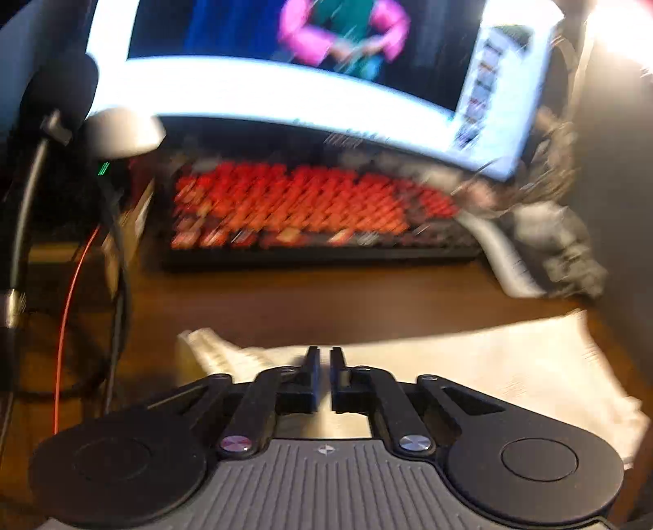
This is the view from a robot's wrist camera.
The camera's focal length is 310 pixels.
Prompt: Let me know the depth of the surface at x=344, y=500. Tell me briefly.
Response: Roughly 1.7 inches.

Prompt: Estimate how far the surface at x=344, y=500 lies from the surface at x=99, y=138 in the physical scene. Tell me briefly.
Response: Close to 9.6 inches.

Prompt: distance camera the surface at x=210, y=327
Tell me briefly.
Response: Maybe 7.7 inches.

